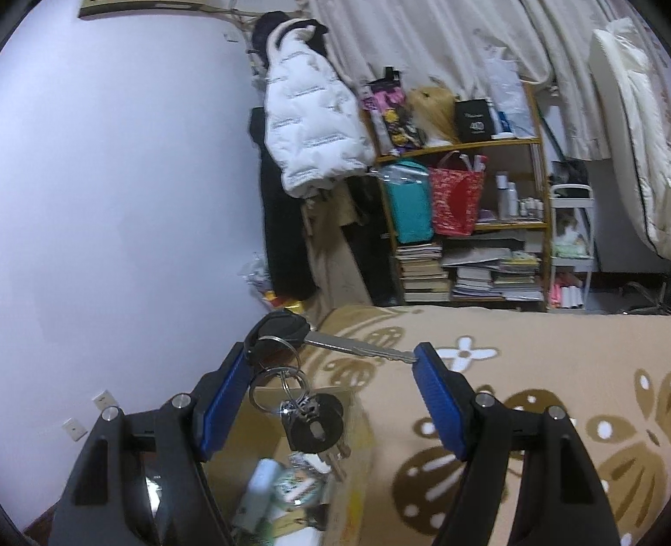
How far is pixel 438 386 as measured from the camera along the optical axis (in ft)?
0.270

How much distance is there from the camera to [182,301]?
3.166 feet

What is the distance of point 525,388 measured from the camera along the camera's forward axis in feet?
0.917

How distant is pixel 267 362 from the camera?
11.3 cm

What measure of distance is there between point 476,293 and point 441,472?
3.141 ft

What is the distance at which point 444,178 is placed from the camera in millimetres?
858

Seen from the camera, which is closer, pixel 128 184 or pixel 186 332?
pixel 128 184

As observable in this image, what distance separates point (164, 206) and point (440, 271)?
1.157 meters

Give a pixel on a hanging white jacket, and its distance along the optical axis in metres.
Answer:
(312, 120), 0.770 metres

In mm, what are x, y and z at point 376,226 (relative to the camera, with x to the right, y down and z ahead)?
(190, -214, 1219)

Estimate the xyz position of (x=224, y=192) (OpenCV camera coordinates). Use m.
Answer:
(-0.495, -0.361, 1.096)

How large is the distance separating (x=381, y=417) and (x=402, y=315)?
0.899ft

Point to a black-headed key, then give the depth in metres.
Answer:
(281,326), 0.121 metres

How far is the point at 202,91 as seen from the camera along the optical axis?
94.9 centimetres

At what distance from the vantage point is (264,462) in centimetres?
26.7

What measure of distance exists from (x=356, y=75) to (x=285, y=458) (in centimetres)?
138.5

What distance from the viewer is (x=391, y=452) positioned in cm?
27.2

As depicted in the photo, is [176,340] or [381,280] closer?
[176,340]

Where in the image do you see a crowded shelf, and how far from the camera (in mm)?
(512,226), 863 mm

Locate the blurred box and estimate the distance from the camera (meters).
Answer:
(264, 466), 0.261 meters
